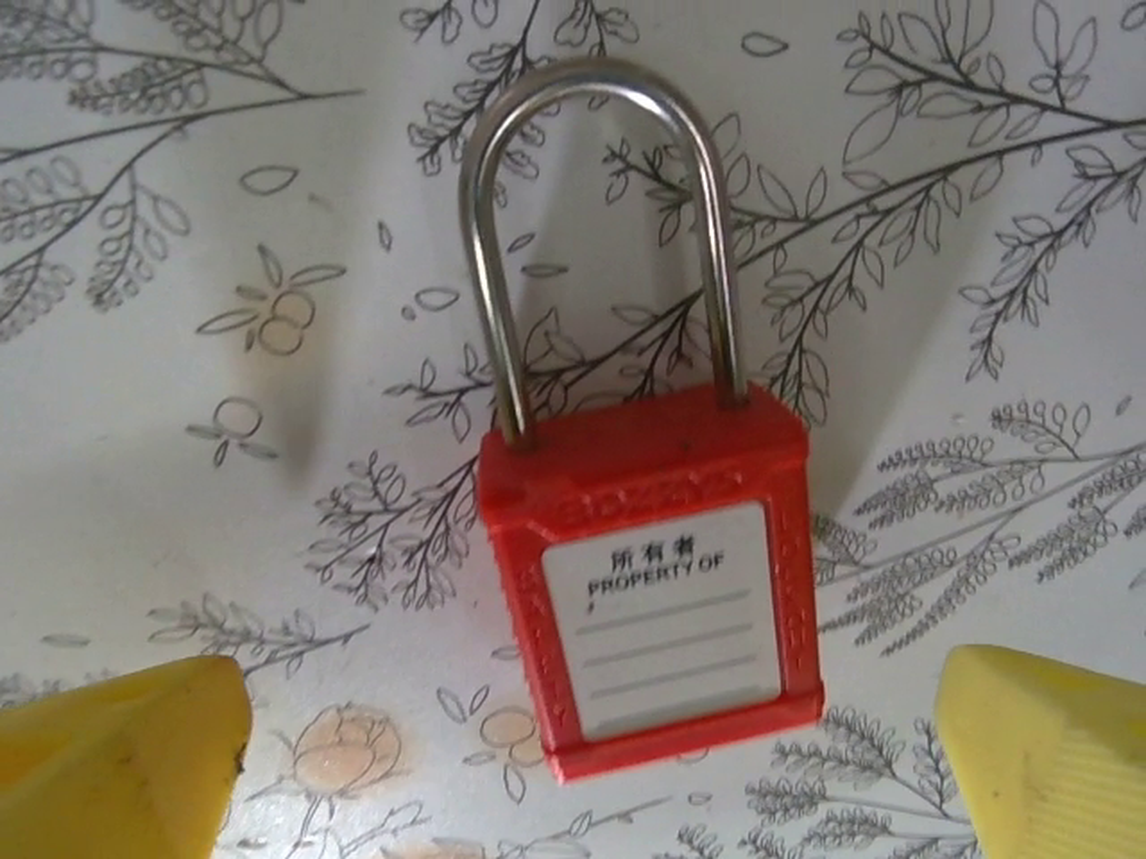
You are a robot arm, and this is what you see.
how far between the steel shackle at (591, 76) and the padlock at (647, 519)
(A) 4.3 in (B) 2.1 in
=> B
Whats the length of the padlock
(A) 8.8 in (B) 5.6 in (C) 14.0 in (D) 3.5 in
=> D
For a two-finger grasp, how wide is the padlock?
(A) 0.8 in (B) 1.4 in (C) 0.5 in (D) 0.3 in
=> B
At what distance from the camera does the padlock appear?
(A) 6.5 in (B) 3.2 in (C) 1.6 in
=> B
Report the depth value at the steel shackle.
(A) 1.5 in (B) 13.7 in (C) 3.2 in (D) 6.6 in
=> C
